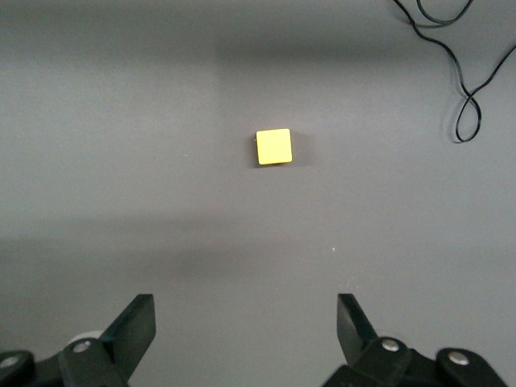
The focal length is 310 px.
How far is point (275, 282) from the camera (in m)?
0.56
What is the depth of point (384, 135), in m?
0.51
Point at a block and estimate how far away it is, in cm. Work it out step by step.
Pixel: (273, 146)
Opposite edges: (272, 129), (275, 165)
Size in the image = √((275 − 272)² + (165 − 129)²) = 36 px
Real size ≈ 5.4 cm
Distance from the camera = focal length × real size ÷ size in the image = 310 × 5.4 ÷ 36 = 46.5 cm
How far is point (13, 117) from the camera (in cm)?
51.7
